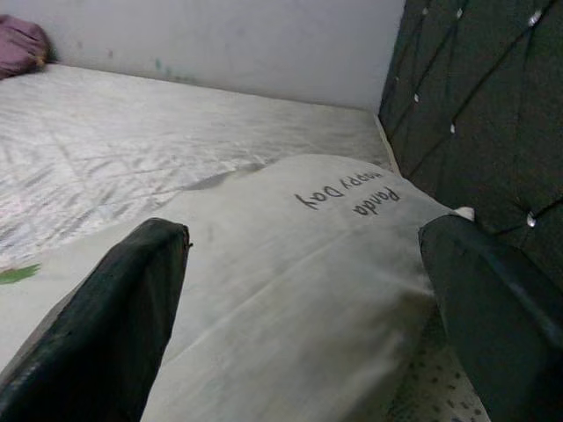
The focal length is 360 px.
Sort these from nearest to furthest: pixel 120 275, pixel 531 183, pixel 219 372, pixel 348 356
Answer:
1. pixel 120 275
2. pixel 219 372
3. pixel 348 356
4. pixel 531 183

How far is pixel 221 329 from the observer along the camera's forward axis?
0.229 metres

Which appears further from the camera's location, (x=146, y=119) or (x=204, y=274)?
(x=146, y=119)

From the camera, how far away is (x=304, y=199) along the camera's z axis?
1.208ft

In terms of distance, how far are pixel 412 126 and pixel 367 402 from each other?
27.21 inches

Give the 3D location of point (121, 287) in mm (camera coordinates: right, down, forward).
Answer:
(-29, 14, 64)

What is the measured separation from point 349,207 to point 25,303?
28.0 cm

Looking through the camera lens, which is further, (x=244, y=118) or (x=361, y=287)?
(x=244, y=118)

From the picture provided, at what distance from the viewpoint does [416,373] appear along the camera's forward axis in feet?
1.270

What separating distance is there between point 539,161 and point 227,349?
0.358 meters

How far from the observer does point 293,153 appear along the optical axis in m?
0.868

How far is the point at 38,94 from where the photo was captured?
102.2 cm

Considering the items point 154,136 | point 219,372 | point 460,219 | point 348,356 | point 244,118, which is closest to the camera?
point 460,219

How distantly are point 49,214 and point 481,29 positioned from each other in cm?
72.6

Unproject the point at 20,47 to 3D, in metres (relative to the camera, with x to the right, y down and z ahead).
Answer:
(-0.875, -0.533, 1.189)

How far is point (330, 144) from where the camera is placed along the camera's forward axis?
94.2cm

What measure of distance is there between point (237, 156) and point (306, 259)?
0.561 m

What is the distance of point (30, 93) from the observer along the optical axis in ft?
3.351

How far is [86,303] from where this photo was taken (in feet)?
0.195

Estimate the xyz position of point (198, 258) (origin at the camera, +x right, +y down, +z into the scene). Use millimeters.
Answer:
(-66, 39, 276)

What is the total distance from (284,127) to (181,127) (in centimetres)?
28.0

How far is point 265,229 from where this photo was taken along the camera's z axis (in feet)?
1.025
